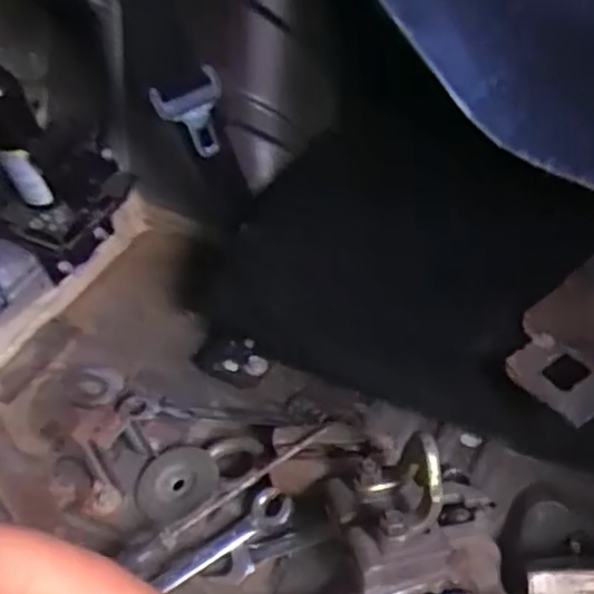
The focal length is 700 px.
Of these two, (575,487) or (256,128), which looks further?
(256,128)

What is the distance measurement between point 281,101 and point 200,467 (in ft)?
1.599

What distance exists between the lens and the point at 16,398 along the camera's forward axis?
2.755 feet

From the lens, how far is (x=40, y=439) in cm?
82.3

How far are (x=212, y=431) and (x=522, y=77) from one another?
57.5cm

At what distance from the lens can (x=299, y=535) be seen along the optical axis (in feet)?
2.184

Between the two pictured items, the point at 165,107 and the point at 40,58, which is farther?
the point at 40,58

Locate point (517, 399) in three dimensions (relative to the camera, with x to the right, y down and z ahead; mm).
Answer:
(230, 107, 695)

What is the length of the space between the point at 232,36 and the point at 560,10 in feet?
1.916

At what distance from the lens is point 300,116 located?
3.193 feet

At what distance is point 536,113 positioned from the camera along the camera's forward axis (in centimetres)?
90.8

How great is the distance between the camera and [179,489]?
0.724m

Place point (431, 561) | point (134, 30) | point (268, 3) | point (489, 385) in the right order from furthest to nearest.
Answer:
point (134, 30) > point (268, 3) > point (489, 385) > point (431, 561)

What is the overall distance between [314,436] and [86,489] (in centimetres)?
24.7

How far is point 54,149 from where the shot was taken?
2.807ft

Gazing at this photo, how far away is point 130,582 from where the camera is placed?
1.483ft

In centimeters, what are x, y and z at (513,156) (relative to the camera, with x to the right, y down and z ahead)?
(25.1, -15.3, 81.4)

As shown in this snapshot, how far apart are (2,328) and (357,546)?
1.668 feet

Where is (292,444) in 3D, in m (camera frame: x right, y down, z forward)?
(-0.001, 0.150, 0.696)

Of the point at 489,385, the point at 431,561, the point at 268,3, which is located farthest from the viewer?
the point at 268,3

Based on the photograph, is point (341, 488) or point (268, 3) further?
point (268, 3)

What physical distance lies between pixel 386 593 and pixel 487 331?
11.03 inches

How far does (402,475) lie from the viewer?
609 millimetres
